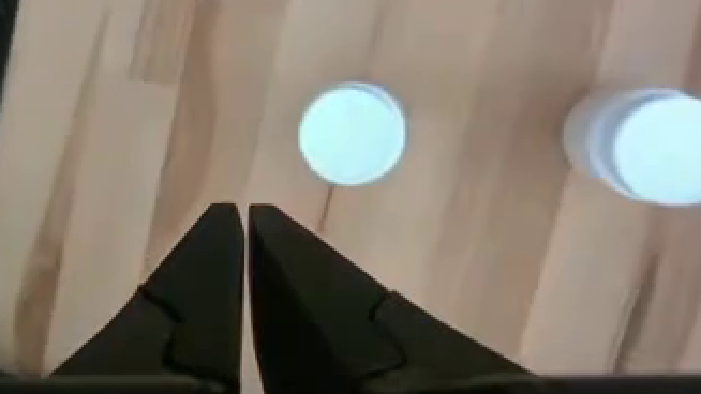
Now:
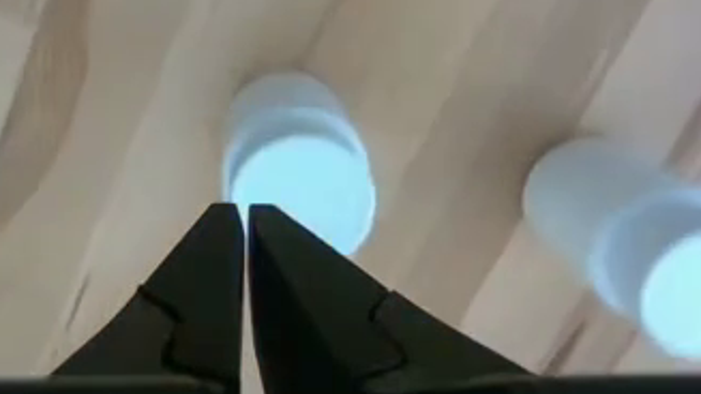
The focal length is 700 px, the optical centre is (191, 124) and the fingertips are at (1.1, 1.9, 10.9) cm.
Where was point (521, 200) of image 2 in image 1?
[563, 149]
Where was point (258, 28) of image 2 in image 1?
[327, 58]
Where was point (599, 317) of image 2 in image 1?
[671, 234]
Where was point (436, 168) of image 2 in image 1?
[486, 133]
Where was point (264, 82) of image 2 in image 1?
[335, 94]
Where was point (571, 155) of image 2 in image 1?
[593, 105]
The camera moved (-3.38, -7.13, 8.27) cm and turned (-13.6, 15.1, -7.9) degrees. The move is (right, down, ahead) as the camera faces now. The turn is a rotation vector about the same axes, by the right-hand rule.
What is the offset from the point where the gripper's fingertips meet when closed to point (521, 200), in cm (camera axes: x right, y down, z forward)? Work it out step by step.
Same point in image 1: (563, 149)
Lens distortion: small
Corrected for the turn = (563, 149) rotated by (13.6, -15.1, 7.9) degrees = (359, 21)
Shift in y = 21 − 200 = -179 px
Pixels from centre = 21 − 124 = -103 px
Depth = (focal length × move down − pixels from centre × move ahead) ÷ shift = (700 × (-7.13) − (-103) × 8.27) ÷ (-179) = (-4991 − (-851.81)) ÷ (-179) = -4139.19 ÷ (-179) = 23.1 cm
Right of the camera = (x − centre x) × depth ÷ focal length = (521 − 191) × 23.1 ÷ 700 = 10.9 cm
Down from the camera = (y − centre y) × depth ÷ focal length = (200 − 124) × 23.1 ÷ 700 = 2.5 cm
Offset = (right, down, depth) − fingertips = (10.9, 2.5, 23.1) − (1.1, 1.9, 10.9) = (9.8, 0.6, 12.2) cm
Would closing now pinch that exact spot? no
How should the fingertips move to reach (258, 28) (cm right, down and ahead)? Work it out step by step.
Same point in image 1: (327, 58)
Lens distortion: small
Corrected for the turn = (327, 58) rotated by (13.6, -15.1, 7.9) degrees = (162, -107)
Shift in y = -107 − 28 = -135 px
Pixels from centre = -107 − 124 = -231 px
Depth = (focal length × move down − pixels from centre × move ahead) ÷ shift = (700 × (-7.13) − (-231) × 8.27) ÷ (-135) = (-4991 − (-1910.37)) ÷ (-135) = -3080.63 ÷ (-135) = 22.8 cm
Right of the camera = (x − centre x) × depth ÷ focal length = (258 − 191) × 22.8 ÷ 700 = 2.2 cm
Down from the camera = (y − centre y) × depth ÷ focal length = (28 − 124) × 22.8 ÷ 700 = -3.1 cm
Offset = (right, down, depth) − fingertips = (2.2, -3.1, 22.8) − (1.1, 1.9, 10.9) = (1.1, -5.0, 11.9) cm
Would closing now pinch that exact spot? no
